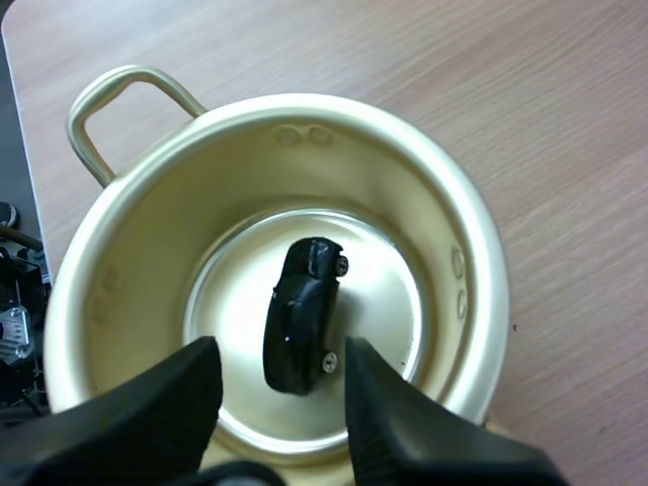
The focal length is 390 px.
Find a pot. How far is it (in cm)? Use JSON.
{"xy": [176, 253], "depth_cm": 18.5}
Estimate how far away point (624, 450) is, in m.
0.157
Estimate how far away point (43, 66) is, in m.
0.316
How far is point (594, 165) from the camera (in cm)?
20.3
